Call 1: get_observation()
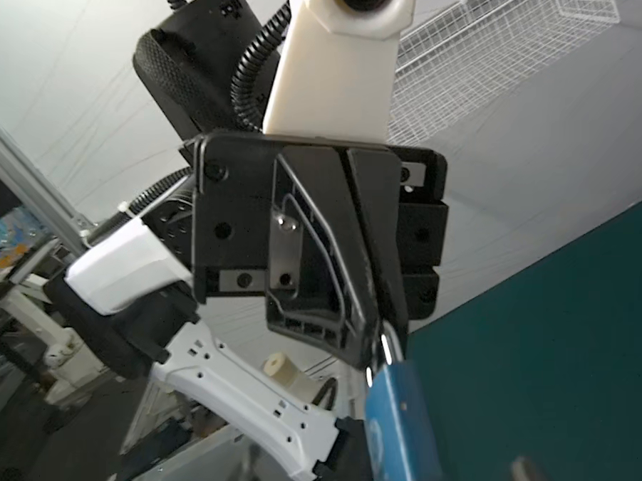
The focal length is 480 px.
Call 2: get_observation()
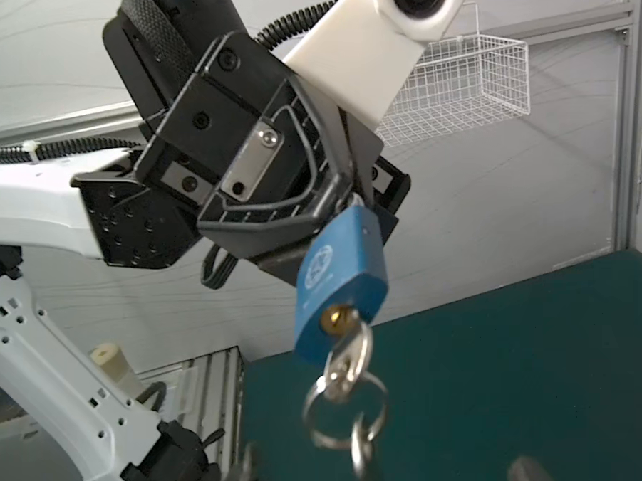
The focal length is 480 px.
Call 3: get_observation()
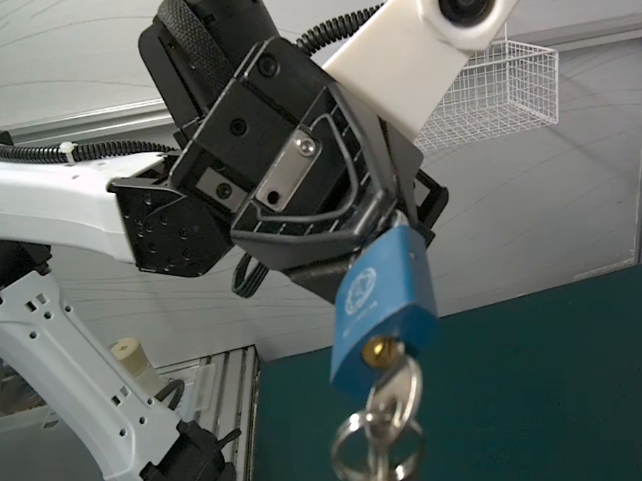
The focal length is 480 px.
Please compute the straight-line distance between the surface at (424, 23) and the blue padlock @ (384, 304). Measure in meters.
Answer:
~0.132m.
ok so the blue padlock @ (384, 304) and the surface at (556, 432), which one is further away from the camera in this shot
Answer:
The surface at (556, 432).
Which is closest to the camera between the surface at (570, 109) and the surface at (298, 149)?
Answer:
The surface at (298, 149).
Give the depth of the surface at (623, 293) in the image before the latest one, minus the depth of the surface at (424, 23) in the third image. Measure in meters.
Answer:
0.550m.
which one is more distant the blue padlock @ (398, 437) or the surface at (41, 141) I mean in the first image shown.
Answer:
The surface at (41, 141).
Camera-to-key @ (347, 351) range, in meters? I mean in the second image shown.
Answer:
~0.096m.
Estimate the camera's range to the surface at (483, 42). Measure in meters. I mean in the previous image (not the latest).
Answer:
~0.665m.
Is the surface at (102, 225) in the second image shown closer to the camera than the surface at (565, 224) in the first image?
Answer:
Yes.
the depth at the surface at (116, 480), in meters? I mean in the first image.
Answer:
~0.991m.
